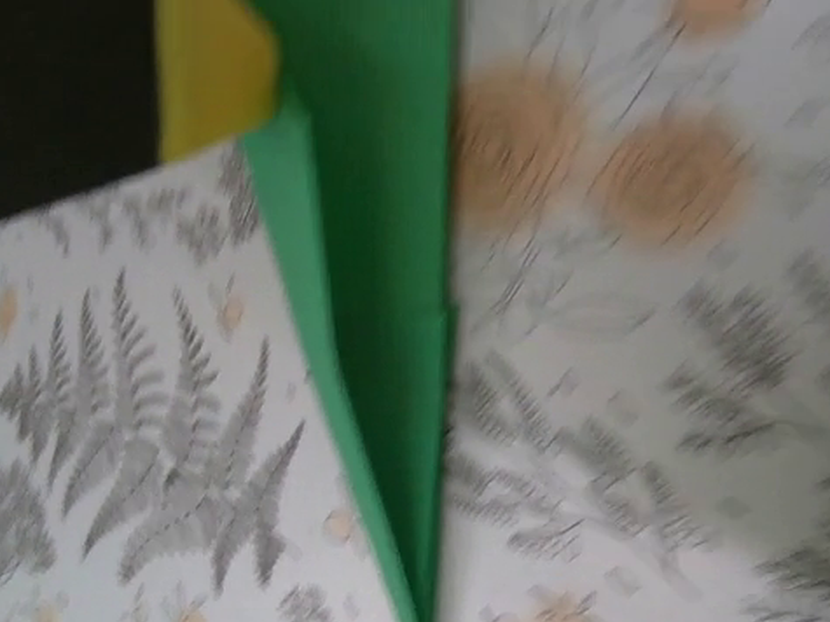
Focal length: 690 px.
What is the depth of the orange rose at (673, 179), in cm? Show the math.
True span ≈ 2.9 cm
Edges: (628, 134), (720, 226)
Span in the image = √((720 - 628)² + (226 - 134)²) = 130 px
Distance = focal length · true span / span in the image = 690 · 2.9 / 130 = 15.4 cm
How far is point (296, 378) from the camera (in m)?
0.194
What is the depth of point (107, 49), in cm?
10.7
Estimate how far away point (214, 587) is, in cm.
20.9
